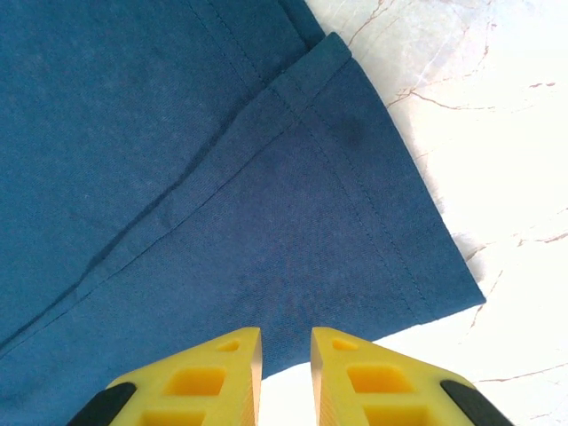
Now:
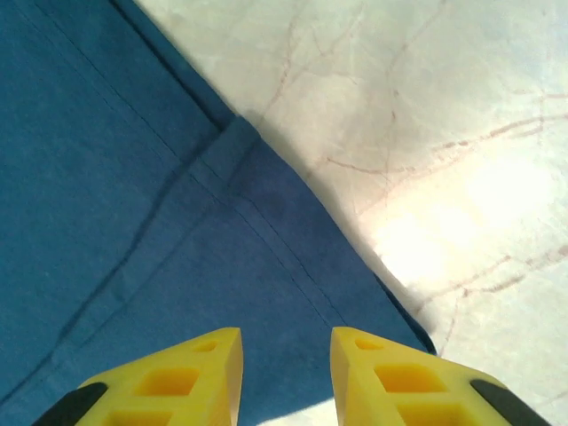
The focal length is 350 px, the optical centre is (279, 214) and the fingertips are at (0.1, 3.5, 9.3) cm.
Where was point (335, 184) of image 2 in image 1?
[413, 118]
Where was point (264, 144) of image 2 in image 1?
[354, 63]
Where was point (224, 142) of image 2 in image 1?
[316, 56]
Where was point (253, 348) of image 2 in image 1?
[299, 285]
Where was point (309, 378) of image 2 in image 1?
[356, 317]
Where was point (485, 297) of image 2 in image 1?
[539, 248]
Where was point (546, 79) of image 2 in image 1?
out of view
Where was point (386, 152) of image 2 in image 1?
[471, 88]
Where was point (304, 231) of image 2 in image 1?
[377, 161]
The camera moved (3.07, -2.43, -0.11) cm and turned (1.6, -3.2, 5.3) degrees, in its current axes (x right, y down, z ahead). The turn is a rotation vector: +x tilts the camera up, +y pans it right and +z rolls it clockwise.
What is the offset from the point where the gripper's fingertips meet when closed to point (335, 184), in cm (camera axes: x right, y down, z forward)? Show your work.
Same point in image 1: (413, 118)
Lens distortion: small
Without the rotation = (413, 118) rotated by (-1.6, 3.2, -5.3) degrees = (426, 113)
Disparity in x = 426 - 335 = 91 px
Pixels from centre = 426 - 279 = 147 px
Depth = (focal length × move right - pixels from centre × move ahead) / disparity = (350 × 3.07 - 147 × (-0.11)) / 91 = (1074.5 - (-16.17)) / 91 = 1090.67 / 91 = 12.0 cm
Right of the camera = (x - centre x) × depth / focal length = (335 - 279) × 12.0 / 350 = 1.9 cm
Down from the camera = (y - centre y) × depth / focal length = (184 - 214) × 12.0 / 350 = -1.0 cm
Offset = (right, down, depth) - fingertips = (1.9, -1.0, 12.0) - (0.1, 3.5, 9.3) = (1.8, -4.5, 2.7) cm
Is that point where the fingertips would close? no
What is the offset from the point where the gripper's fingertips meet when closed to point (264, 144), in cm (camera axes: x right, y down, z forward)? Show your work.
Same point in image 1: (354, 63)
Lens distortion: small
Without the rotation = (354, 63) rotated by (-1.6, 3.2, -5.3) degrees = (360, 66)
Disparity in x = 360 - 264 = 96 px
Pixels from centre = 360 - 279 = 81 px
Depth = (focal length × move right - pixels from centre × move ahead) / disparity = (350 × 3.07 - 81 × (-0.11)) / 96 = (1074.5 - (-8.91)) / 96 = 1083.41 / 96 = 11.3 cm
Right of the camera = (x - centre x) × depth / focal length = (264 - 279) × 11.3 / 350 = -0.5 cm
Down from the camera = (y - centre y) × depth / focal length = (144 - 214) × 11.3 / 350 = -2.3 cm
Offset = (right, down, depth) - fingertips = (-0.5, -2.3, 11.3) - (0.1, 3.5, 9.3) = (-0.6, -5.8, 2.0) cm
Is that point where the fingertips would close? no
